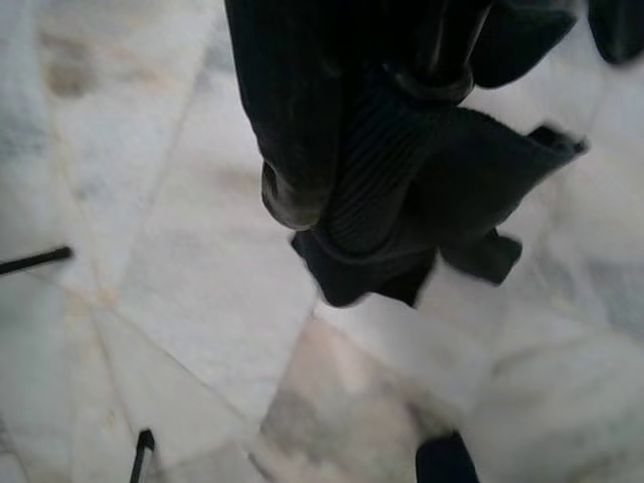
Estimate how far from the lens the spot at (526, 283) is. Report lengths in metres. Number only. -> 0.549
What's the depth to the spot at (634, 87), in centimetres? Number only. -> 50.4
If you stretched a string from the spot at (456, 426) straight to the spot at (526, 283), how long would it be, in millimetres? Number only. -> 234
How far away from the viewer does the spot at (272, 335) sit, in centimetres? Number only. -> 61.2
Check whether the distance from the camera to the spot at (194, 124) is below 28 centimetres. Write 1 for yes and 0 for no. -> 0
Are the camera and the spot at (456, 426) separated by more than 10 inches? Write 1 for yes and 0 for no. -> 1
